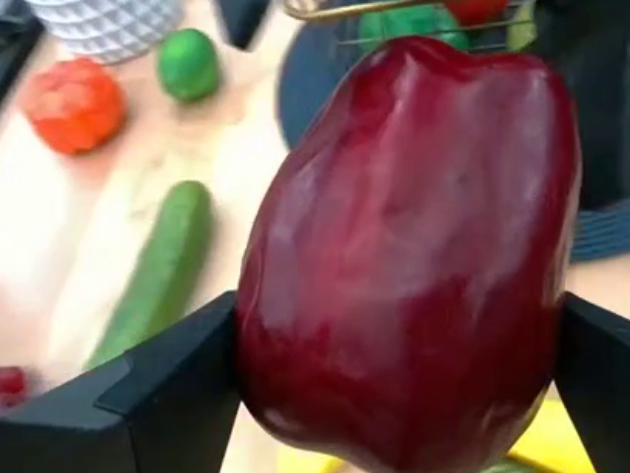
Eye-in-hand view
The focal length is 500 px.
From the look of it, pixel (375, 199) is 7.6 centimeters from the camera.
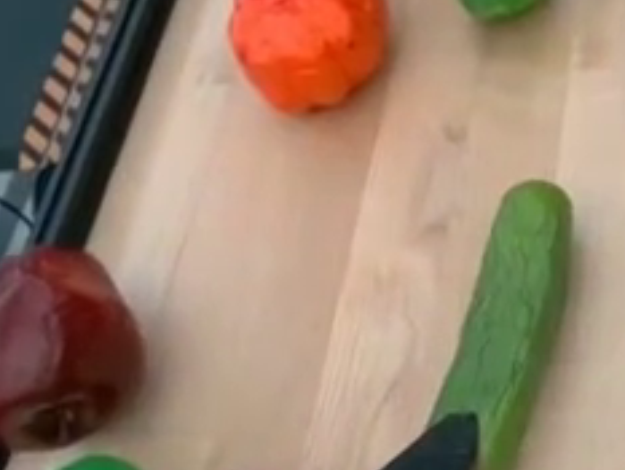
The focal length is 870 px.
From the look of it, pixel (615, 221) is 35.3 centimeters from the camera.
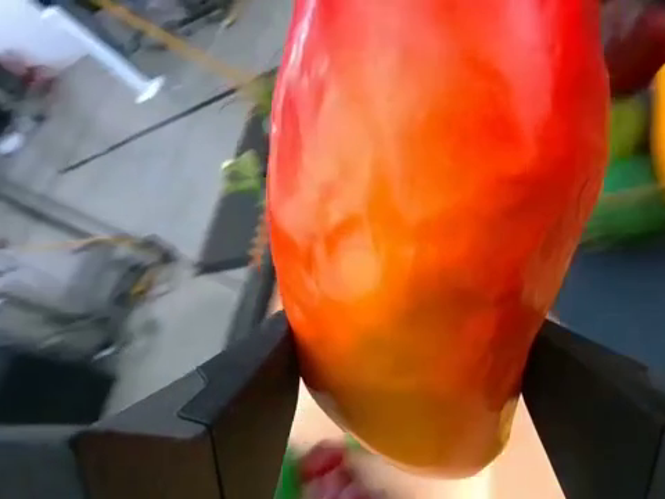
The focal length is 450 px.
From the look of it, pixel (72, 402) is 218.2 centimeters from the camera.
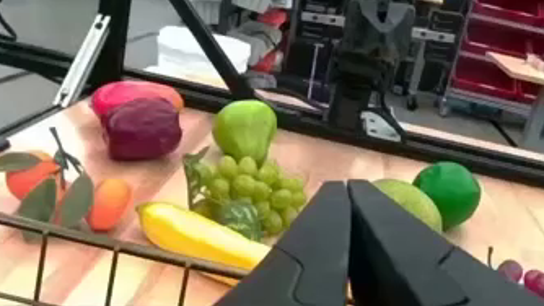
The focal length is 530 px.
From the look of it, pixel (173, 145) is 58.0 centimeters from the camera.
